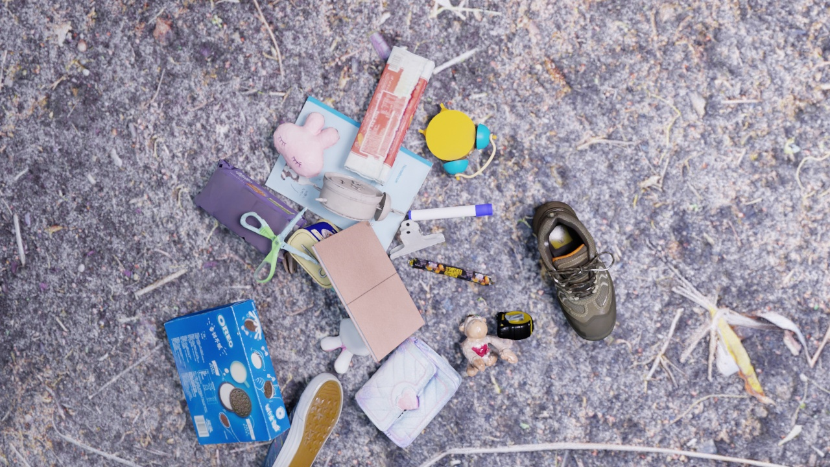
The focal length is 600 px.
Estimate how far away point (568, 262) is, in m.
0.87
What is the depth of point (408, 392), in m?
0.99
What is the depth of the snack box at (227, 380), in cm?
105.0
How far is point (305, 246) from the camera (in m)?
0.99
